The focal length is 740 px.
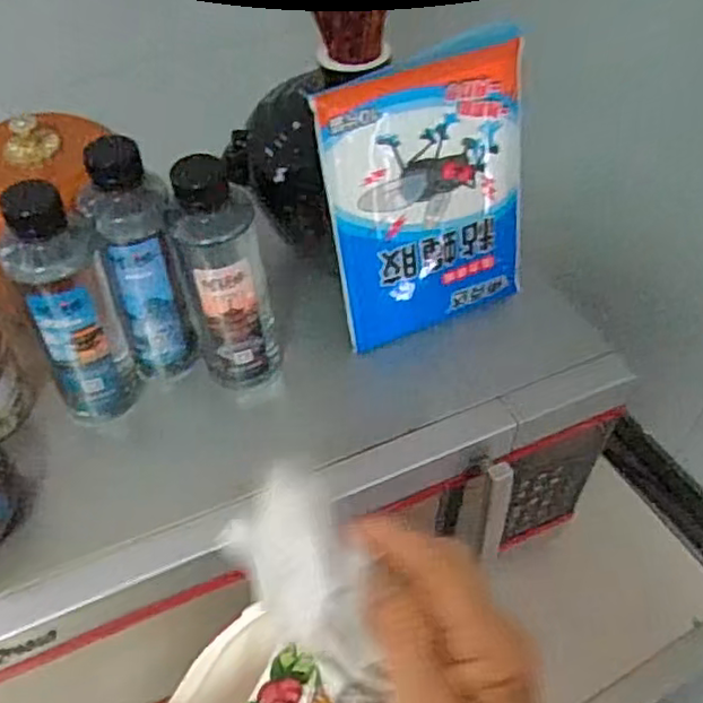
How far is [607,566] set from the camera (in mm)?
838

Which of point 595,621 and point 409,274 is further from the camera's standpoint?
point 595,621

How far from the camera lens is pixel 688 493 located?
763 mm

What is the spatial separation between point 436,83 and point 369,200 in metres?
0.083

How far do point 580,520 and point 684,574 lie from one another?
122 mm

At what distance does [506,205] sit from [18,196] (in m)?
0.322

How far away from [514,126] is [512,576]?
588mm

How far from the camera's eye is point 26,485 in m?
0.465

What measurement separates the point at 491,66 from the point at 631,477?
515 mm

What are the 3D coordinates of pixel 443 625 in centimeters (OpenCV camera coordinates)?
(3.2, 9.6, 25.8)

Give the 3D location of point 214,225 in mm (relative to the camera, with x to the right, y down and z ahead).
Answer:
(-81, -74, 432)

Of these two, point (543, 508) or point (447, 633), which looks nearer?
point (447, 633)

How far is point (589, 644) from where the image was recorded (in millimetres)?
854

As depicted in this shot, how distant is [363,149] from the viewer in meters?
0.458

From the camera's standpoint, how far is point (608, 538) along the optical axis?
834 millimetres

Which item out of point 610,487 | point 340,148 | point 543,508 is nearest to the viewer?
point 340,148

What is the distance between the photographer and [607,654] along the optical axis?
84.3cm

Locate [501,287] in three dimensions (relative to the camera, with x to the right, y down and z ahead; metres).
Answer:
(0.117, -0.050, 0.573)

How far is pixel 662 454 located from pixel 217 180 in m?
0.577

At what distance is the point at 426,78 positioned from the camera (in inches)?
17.84

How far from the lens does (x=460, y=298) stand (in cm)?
56.1

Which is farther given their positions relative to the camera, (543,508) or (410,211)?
(543,508)

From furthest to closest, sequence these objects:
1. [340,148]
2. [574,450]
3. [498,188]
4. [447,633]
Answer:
[574,450] > [498,188] > [340,148] > [447,633]
